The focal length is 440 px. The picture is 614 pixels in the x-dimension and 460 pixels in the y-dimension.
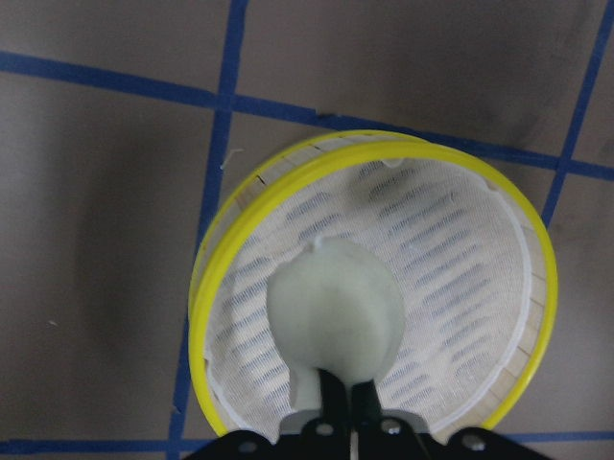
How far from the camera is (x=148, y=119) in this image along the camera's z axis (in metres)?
0.25

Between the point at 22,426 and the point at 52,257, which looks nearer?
the point at 52,257

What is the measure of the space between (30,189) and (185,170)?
0.278 ft

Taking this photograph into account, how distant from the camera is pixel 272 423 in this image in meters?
0.29

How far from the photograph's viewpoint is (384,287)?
176 mm

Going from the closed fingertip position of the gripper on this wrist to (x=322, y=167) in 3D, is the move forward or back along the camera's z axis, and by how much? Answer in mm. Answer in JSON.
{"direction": "forward", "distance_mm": 62}

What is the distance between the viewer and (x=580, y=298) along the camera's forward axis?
36.6 centimetres

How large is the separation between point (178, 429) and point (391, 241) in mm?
198

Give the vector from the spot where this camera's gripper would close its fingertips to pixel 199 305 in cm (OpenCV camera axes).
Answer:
(-6.8, -2.1, 6.1)

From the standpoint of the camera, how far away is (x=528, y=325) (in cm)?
29.2

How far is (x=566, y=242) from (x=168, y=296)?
0.30 meters

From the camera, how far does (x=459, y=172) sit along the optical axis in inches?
10.48

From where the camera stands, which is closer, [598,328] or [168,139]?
[168,139]

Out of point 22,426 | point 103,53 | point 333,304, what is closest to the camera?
point 333,304

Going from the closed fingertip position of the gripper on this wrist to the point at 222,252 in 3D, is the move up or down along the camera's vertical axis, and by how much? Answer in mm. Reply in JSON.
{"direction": "up", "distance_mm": 47}

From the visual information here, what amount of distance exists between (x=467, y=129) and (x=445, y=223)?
2.68 inches

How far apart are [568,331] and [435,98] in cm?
23.4

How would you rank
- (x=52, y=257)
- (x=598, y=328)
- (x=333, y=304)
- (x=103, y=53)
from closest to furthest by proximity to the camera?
(x=333, y=304) → (x=103, y=53) → (x=52, y=257) → (x=598, y=328)

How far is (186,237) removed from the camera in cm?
27.4

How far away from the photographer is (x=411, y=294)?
29.3 centimetres

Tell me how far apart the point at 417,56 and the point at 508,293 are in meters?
0.17

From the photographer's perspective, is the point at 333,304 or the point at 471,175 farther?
the point at 471,175

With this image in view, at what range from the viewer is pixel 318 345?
15.9 cm

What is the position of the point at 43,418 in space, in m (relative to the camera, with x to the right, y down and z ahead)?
(-0.173, 0.122, 0.285)

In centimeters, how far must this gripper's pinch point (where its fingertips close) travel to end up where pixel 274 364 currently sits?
13.4

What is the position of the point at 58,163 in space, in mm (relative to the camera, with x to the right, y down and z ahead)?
(-141, -37, 246)

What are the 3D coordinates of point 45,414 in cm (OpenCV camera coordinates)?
(-17.1, 12.0, 28.4)
